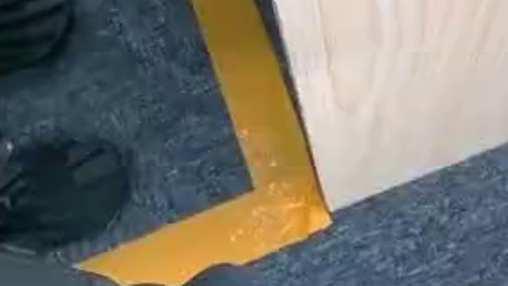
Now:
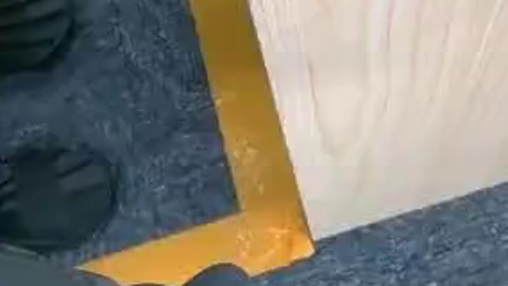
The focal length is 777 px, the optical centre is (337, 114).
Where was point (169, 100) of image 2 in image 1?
[173, 85]
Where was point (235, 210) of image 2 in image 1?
[248, 188]
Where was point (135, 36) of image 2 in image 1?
[134, 24]
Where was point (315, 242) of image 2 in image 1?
[332, 213]
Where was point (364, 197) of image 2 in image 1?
[377, 161]
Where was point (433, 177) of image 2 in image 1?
[445, 136]
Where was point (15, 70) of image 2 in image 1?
[17, 67]
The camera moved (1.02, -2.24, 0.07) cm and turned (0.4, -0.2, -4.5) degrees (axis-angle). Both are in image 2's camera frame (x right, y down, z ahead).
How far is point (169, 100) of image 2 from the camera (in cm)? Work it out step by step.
Same point in image 1: (173, 85)
Lens distortion: small
With the camera's turn undone = (173, 85) rotated by (-0.4, 0.2, 4.5) degrees = (178, 78)
Disparity in y = 78 - 100 = -22 px
Pixels from centre = 78 - 114 = -36 px
Depth = (focal length × move down - pixels from centre × move ahead) / disparity = (777 × (-2.24) - (-36) × 0.07) / (-22) = (-1740.48 - (-2.52)) / (-22) = -1737.96 / (-22) = 79.0 cm
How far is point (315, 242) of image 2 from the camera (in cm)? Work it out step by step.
Same point in image 1: (332, 213)
Lens distortion: small
With the camera's turn undone = (332, 213) rotated by (-0.4, 0.2, 4.5) degrees = (327, 218)
Disparity in y = 218 - 242 = -24 px
Pixels from centre = 218 - 114 = 104 px
Depth = (focal length × move down - pixels from centre × move ahead) / disparity = (777 × (-2.24) - 104 × 0.07) / (-24) = (-1740.48 - 7.28) / (-24) = -1747.76 / (-24) = 72.8 cm
